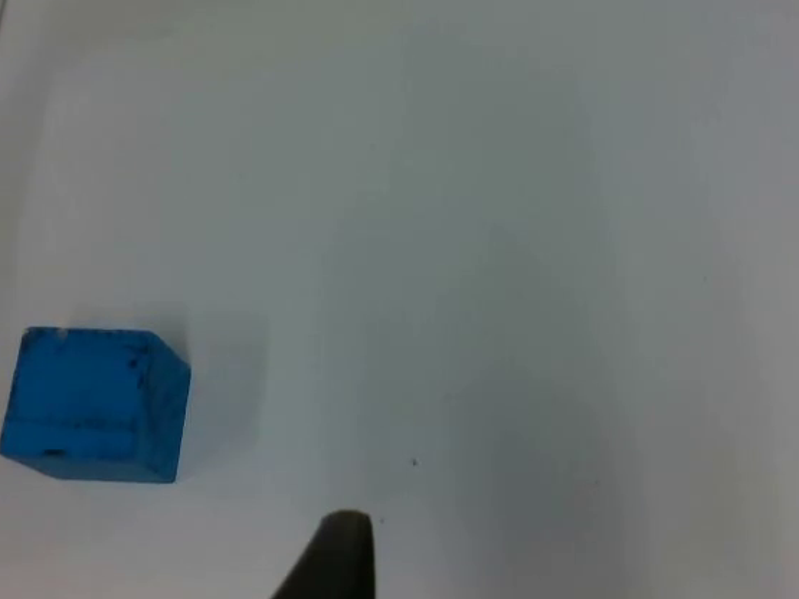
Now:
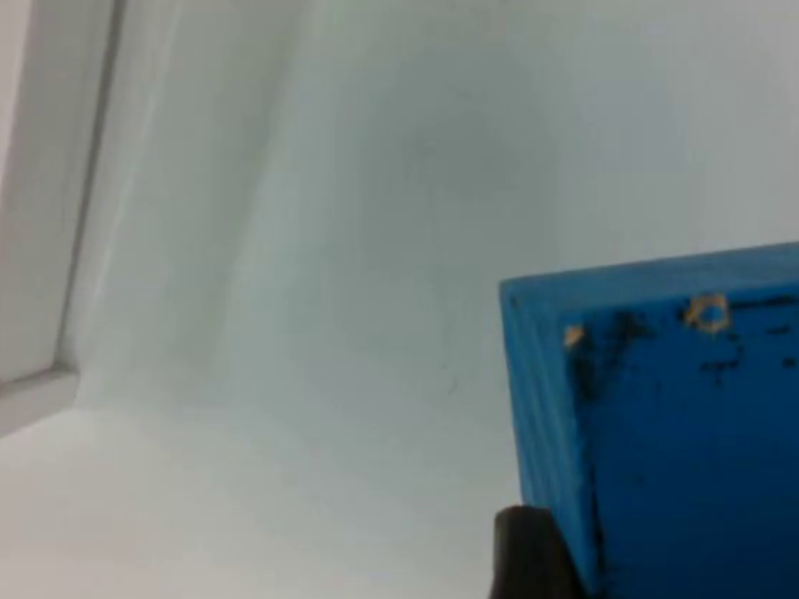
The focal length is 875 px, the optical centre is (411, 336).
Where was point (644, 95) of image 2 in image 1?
[267, 175]
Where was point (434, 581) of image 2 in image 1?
[147, 547]
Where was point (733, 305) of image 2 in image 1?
moved
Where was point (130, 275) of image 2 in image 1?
out of view
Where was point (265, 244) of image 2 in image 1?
[1, 330]
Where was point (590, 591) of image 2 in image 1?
on the gripper
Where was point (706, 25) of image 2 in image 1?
[304, 122]
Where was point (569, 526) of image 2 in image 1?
on the gripper
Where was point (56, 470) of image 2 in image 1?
out of view
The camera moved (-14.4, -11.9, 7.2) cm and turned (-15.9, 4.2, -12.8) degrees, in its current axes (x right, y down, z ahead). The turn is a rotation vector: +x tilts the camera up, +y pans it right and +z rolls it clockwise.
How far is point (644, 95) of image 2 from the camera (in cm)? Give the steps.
In image 1: (267, 175)
Lens distortion: small
With the camera's turn undone = (267, 175) rotated by (15.9, -4.2, 12.8) degrees = (255, -140)
Parallax in x = 255 - 644 = -389 px
Pixels from centre = 255 - 411 = -156 px
Depth = (focal length × move right - pixels from centre × move ahead) / parallax = (875 × (-14.4) - (-156) × 7.2) / (-389) = (-12600 - (-1123.2)) / (-389) = -11476.8 / (-389) = 29.5 cm
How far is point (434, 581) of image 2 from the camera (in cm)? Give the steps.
In image 1: (147, 547)
Lens distortion: small
With the camera's turn undone = (147, 547) rotated by (15.9, -4.2, 12.8) degrees = (67, 233)
Parallax in x = 67 - 434 = -367 px
Pixels from centre = 67 - 411 = -344 px
Depth = (focal length × move right - pixels from centre × move ahead) / parallax = (875 × (-14.4) - (-344) × 7.2) / (-367) = (-12600 - (-2476.8)) / (-367) = -10123.2 / (-367) = 27.6 cm
